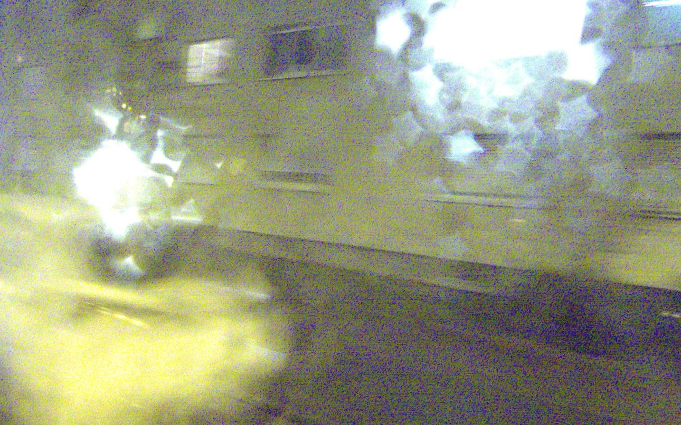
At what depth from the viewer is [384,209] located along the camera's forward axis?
1176 cm

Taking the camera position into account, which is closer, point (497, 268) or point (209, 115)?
point (497, 268)

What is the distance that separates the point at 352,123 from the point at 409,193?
87.2 inches

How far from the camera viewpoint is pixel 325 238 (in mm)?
12535

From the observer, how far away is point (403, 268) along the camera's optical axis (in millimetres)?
11528

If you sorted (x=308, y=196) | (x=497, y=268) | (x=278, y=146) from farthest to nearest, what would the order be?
1. (x=278, y=146)
2. (x=308, y=196)
3. (x=497, y=268)

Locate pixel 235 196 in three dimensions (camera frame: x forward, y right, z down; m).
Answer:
(14.19, -2.88, -0.41)

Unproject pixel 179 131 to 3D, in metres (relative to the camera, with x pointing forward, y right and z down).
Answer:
(15.45, -4.82, -2.32)

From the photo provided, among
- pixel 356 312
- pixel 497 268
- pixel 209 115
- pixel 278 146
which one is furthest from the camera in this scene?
pixel 209 115

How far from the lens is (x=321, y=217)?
41.4ft

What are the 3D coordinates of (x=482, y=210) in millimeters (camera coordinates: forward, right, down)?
(10585, 2835, -41)

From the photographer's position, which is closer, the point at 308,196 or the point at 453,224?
the point at 453,224

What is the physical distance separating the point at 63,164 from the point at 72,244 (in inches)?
736

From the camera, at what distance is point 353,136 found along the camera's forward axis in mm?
12285

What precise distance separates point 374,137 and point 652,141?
17.5ft

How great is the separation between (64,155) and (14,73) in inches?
210

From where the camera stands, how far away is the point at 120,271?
2.63 m

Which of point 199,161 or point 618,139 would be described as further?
point 199,161

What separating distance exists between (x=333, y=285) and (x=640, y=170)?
5.69 metres

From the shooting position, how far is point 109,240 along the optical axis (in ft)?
9.24

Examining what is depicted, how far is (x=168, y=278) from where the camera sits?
2890mm

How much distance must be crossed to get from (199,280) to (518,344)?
5001mm

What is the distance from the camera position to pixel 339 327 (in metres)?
6.76
